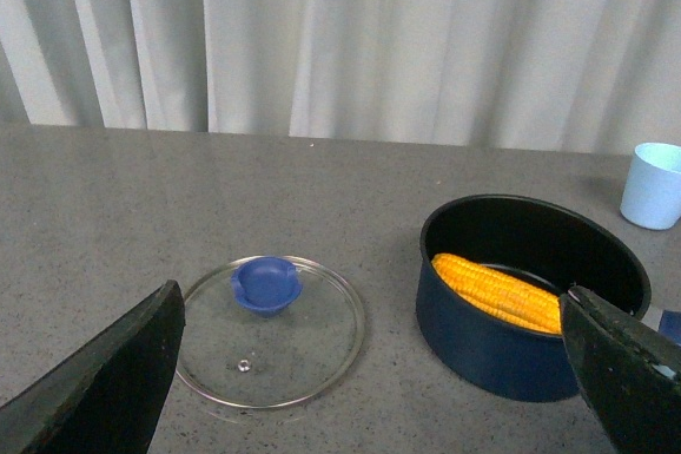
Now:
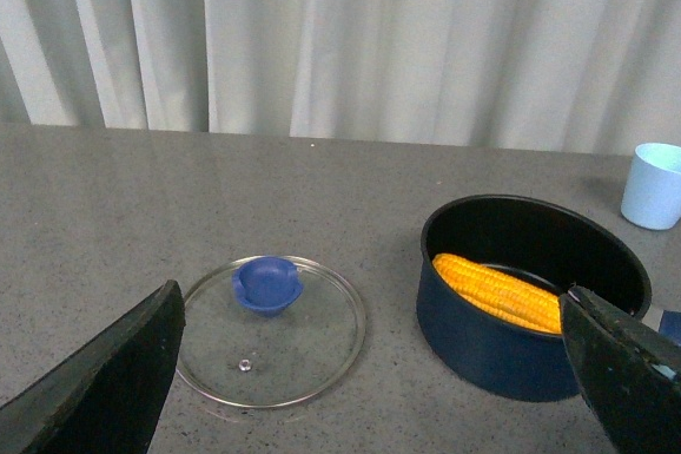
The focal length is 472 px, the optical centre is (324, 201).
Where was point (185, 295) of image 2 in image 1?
[185, 295]
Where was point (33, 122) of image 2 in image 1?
[32, 122]
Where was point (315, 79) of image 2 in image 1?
[314, 79]
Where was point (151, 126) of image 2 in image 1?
[150, 126]
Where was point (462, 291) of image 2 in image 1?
[461, 291]
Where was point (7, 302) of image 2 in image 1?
[6, 303]
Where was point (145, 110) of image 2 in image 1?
[144, 110]
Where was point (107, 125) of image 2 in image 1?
[106, 125]
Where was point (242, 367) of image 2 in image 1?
[241, 367]
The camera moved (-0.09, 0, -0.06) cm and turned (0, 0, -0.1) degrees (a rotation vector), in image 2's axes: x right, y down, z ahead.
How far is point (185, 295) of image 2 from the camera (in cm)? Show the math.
Same point in image 1: (185, 295)
Lens distortion: small
With the camera's turn undone = (185, 295) rotated by (0, 0, 0.1) degrees = (185, 295)
Parallax in x = 185 - 185 = 0 px, too small to triangulate
Depth: about 43.9 cm
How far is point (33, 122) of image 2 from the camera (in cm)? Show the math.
Same point in image 1: (32, 122)
Lens distortion: small
With the camera's turn undone = (32, 122) rotated by (0, 0, 0.1) degrees = (32, 121)
Parallax in x = 32 - 33 = -1 px, too small to triangulate
Depth: about 75.8 cm
